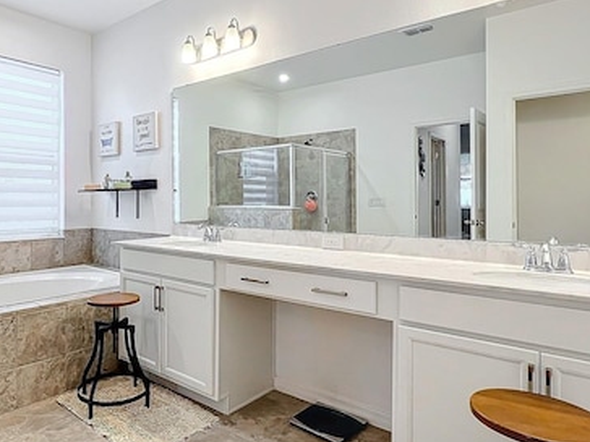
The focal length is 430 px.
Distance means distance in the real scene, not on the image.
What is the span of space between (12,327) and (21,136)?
163cm

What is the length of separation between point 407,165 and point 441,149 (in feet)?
0.54

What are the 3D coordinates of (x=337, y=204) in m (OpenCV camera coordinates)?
(0.20, -0.09, 2.40)

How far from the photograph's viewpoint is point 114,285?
295 cm

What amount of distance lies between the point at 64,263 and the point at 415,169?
276 centimetres

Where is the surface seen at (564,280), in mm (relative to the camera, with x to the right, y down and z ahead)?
(904, 202, 1716)

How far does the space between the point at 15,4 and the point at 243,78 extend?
6.15 feet

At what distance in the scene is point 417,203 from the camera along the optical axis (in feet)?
7.20

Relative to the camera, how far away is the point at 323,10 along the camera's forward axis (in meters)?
2.33

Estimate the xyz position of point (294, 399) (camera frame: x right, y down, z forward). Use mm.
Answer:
(-33, 1026, 2582)

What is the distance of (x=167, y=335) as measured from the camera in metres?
2.37

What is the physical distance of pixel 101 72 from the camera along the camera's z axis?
3408 millimetres

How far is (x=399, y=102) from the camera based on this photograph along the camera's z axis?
223cm

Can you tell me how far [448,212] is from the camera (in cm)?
212

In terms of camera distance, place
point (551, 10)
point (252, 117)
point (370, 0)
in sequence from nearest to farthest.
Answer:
point (551, 10)
point (370, 0)
point (252, 117)

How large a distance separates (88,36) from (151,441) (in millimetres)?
3220

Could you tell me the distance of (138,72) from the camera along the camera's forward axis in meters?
3.16

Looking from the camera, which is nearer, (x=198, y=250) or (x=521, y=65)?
(x=521, y=65)

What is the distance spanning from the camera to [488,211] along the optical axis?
2.02 metres

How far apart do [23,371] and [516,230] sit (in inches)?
99.7

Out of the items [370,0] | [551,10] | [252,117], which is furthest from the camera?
[252,117]

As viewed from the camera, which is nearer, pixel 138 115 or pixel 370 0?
pixel 370 0

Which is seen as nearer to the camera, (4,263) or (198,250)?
(198,250)
